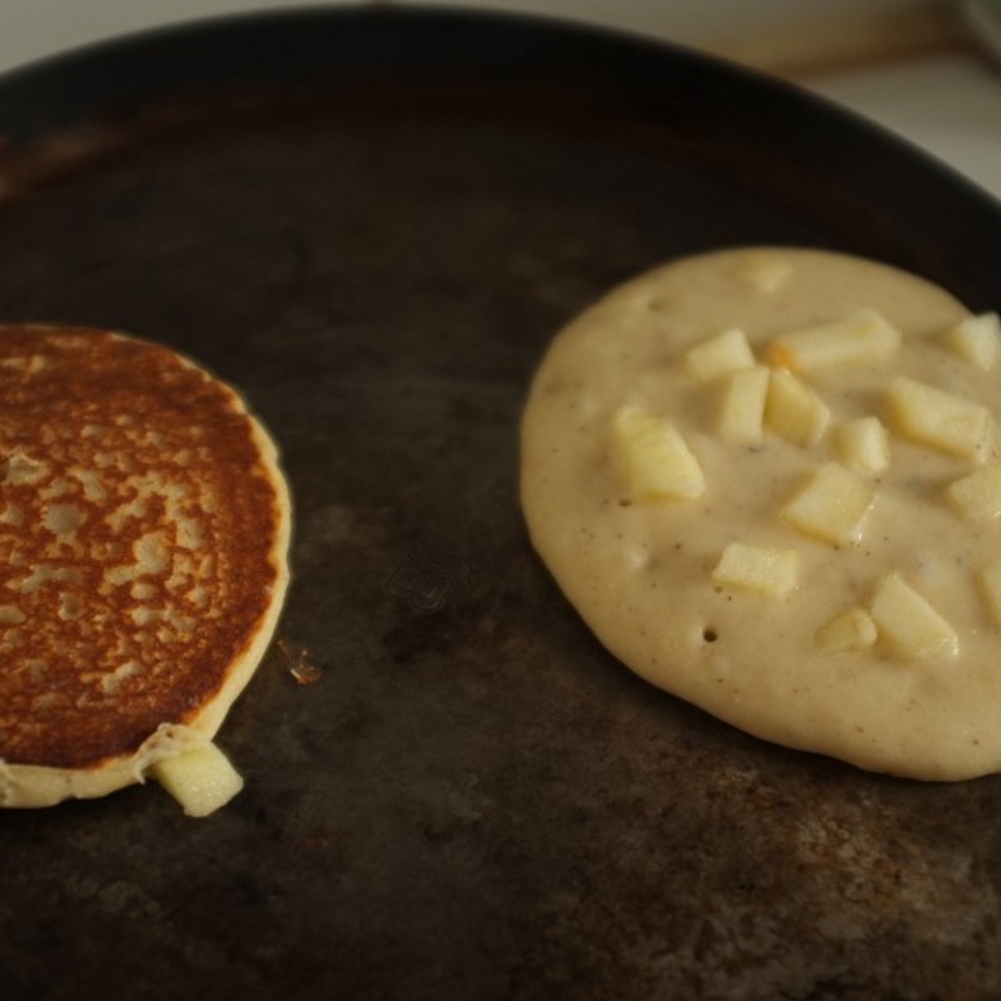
Q1. Quick one: depth of pixel 515,873? Use inches.
A1. Approx. 13.9 inches

Q2. Next: the diced apple chunk near 837,344 or pixel 109,918, which is closer to the camera?
A2. Pixel 109,918

Q3. Pixel 209,308 — depth? Use inches.
A3. Approx. 16.7 inches

Q4. How far away from the viewer does pixel 158,223 sit? Use inches.
A4. Approx. 17.3 inches

Q5. how far between the diced apple chunk near 837,344 and pixel 209,308
Use inches.
A5. Approx. 4.5 inches

